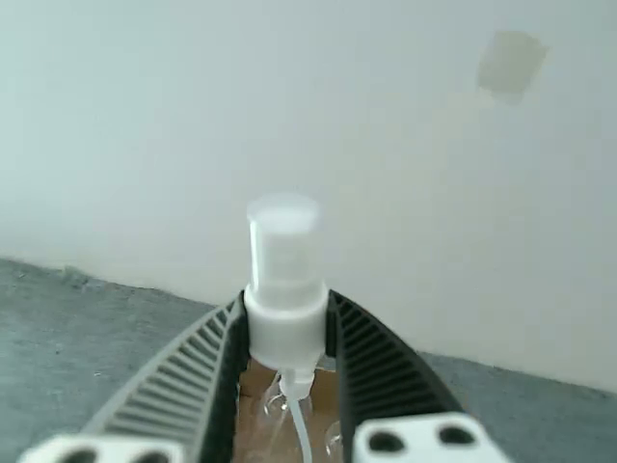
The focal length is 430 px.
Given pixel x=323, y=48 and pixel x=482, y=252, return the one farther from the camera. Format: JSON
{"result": "pixel x=482, y=252"}
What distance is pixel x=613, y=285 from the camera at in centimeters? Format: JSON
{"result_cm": 53.0}
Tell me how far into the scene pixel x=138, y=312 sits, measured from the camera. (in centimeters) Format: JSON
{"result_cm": 46.7}
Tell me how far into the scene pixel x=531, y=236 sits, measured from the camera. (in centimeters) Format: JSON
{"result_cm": 50.3}
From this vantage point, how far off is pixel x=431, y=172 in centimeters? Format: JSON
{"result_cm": 47.2}
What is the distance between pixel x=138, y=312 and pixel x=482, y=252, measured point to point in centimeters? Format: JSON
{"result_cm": 39.8}
